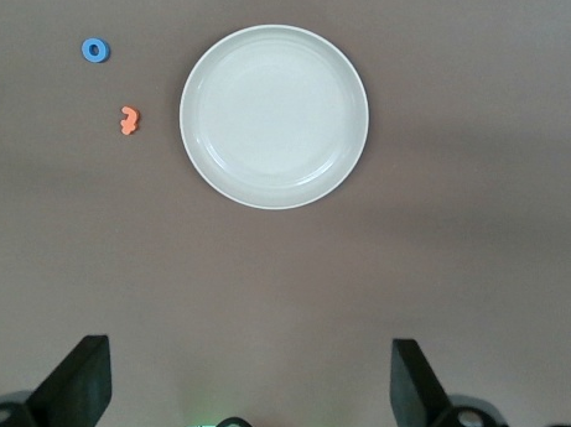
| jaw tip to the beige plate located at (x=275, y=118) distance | 0.381 m |
